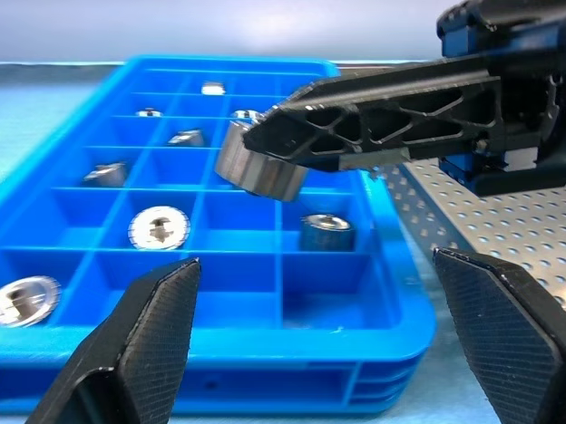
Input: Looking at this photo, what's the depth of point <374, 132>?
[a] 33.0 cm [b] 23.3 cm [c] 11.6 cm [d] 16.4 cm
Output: [c] 11.6 cm
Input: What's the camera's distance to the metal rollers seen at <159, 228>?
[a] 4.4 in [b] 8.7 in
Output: [b] 8.7 in
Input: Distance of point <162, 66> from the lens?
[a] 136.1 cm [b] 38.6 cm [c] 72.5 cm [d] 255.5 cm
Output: [b] 38.6 cm
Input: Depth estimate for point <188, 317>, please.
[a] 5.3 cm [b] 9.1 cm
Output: [b] 9.1 cm
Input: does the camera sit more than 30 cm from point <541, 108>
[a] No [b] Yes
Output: [a] No
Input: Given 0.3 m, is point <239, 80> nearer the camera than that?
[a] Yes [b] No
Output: [b] No
